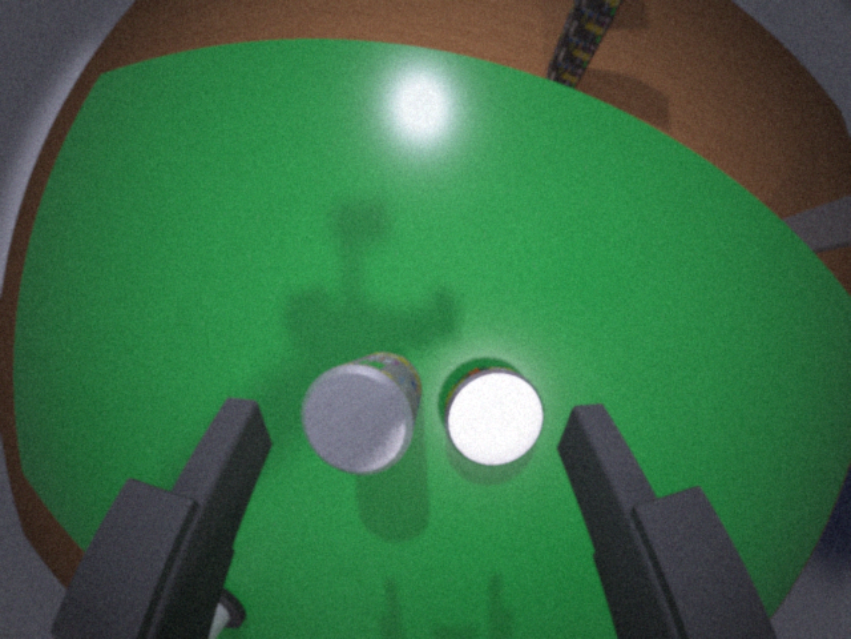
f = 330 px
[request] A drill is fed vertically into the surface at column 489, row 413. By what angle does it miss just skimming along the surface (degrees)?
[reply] 90 deg
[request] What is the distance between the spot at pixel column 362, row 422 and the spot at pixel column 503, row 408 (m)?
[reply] 0.129 m
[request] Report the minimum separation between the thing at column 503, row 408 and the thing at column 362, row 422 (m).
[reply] 0.022 m
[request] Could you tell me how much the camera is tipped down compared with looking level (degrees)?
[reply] 87 deg
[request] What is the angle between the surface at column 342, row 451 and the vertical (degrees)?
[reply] 90 deg
